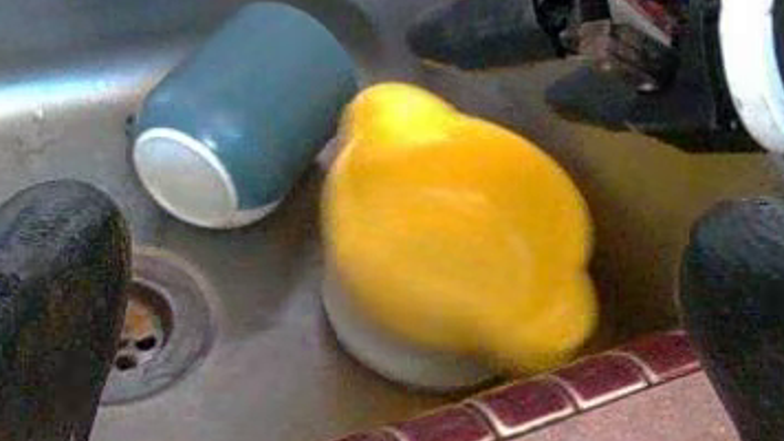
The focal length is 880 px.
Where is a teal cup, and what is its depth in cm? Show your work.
Location: (232, 128)
Edges: (159, 203), (328, 33)
Apparent size = √((328 - 159)² + (203 - 33)²) = 240 px
Actual size ≈ 11.5 cm
Distance = focal length · actual size / apparent size = 880 · 11.5 / 240 = 42.2 cm
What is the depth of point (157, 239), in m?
0.426
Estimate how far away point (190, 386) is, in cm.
37.3
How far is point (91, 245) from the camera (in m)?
0.091
